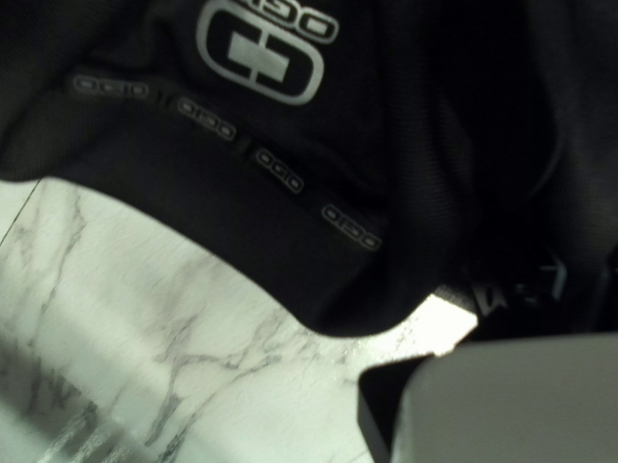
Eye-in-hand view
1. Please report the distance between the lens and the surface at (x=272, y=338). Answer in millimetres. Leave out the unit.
332
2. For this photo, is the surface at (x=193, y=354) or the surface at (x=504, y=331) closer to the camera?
surface at (x=504, y=331)
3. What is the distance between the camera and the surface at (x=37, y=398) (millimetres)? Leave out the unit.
418
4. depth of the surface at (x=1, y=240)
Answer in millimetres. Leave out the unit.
367
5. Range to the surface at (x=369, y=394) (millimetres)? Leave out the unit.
93
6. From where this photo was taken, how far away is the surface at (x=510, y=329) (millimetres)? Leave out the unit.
99
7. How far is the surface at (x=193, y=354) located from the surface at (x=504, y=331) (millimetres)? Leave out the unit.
295
